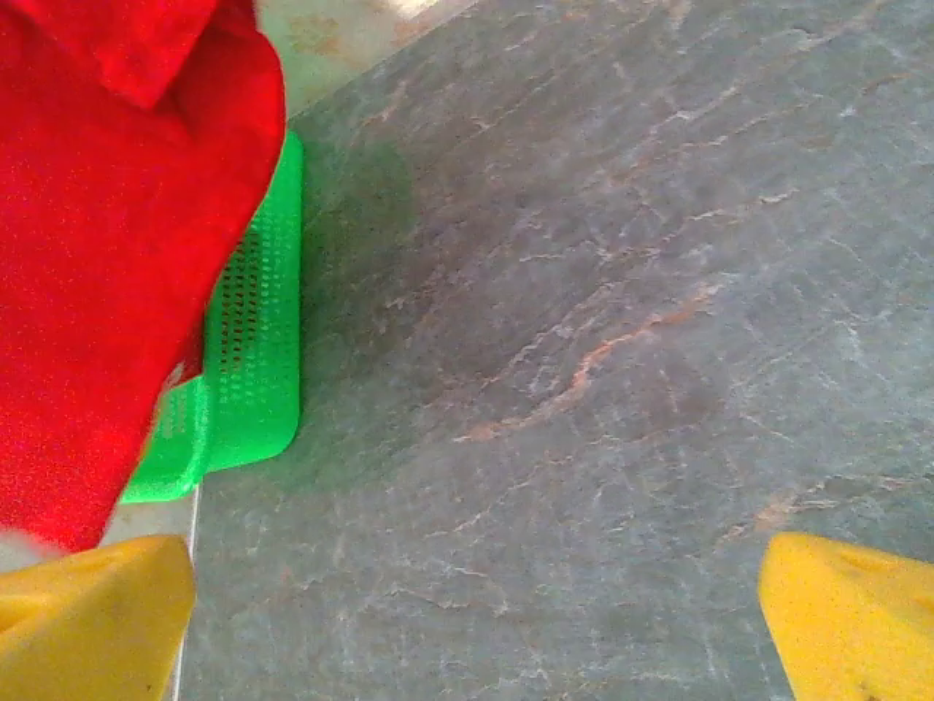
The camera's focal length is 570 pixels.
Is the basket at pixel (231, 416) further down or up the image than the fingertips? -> Up.
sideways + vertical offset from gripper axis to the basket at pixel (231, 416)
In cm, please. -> Left by 17.8 centimeters; down by 15.7 centimeters.
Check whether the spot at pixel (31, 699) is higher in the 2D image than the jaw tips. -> No.
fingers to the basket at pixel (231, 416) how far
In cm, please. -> 37.1 centimeters.
